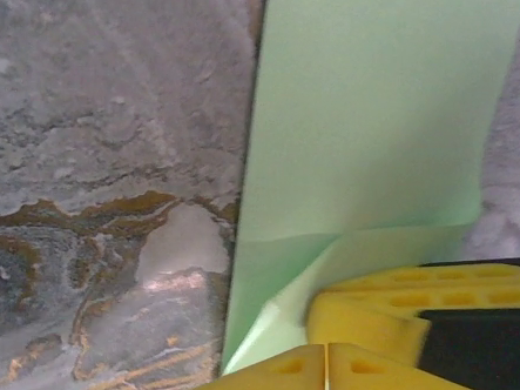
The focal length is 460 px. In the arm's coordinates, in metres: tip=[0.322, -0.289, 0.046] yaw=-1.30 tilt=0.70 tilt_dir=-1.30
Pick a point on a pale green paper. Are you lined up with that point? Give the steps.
Pale green paper: pixel (394, 12)
Spot straight below the gripper: (242, 295)
Offset right in the picture ≈ 0.048 m
Offset up in the picture ≈ 0.064 m
Picture right, in the arm's axes = (cos(yaw), sin(yaw)) = (cos(-1.30), sin(-1.30)) = (0.267, -0.964)
Picture up, in the arm's axes = (-sin(yaw), cos(yaw)) = (0.964, 0.267)
Move = offset right · picture right + offset up · picture up = 0.048 · (0.267, -0.964) + 0.064 · (0.964, 0.267) = (0.075, -0.029) m
New position = tip + move = (0.322, -0.289) + (0.075, -0.029) = (0.397, -0.318) m
Length of the move = √(0.075² + (-0.029)²) = 0.080 m
Lined up (within 0.02 m)? 0.080 ≥ 0.02, so no
